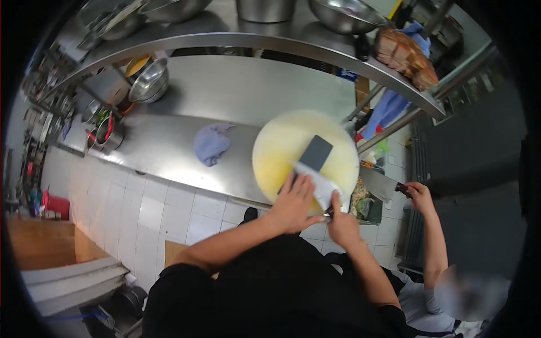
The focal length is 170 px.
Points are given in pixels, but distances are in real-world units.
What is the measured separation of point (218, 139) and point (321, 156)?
371 millimetres

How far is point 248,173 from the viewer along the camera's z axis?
65.0 centimetres

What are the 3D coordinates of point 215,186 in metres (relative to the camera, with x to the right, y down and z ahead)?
(-0.194, 0.028, 0.622)

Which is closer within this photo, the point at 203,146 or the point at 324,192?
the point at 324,192

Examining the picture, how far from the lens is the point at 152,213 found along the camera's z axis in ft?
4.298

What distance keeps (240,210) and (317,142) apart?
41.18 inches

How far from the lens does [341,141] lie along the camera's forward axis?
527 millimetres

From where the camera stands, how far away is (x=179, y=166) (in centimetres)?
61.9

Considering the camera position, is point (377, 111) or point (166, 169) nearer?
point (377, 111)

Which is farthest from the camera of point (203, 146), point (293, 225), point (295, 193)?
point (203, 146)

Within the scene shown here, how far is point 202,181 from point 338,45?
23.85 inches

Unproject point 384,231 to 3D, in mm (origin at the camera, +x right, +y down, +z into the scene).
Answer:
(1124, 507, 1326)

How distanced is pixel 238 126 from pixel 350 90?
22.71 inches

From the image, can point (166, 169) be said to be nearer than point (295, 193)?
No

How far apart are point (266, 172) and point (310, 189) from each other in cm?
14.2

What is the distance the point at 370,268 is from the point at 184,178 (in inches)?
26.77

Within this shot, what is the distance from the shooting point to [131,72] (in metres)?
0.603

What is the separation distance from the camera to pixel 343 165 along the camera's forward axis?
515mm

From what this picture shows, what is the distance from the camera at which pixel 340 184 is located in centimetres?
51.0

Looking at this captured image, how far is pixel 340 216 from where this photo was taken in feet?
1.428

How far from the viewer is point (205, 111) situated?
70.7 cm

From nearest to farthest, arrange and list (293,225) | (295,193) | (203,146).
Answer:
(293,225), (295,193), (203,146)

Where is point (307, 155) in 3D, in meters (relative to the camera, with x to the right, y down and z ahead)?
(0.121, -0.070, 0.512)
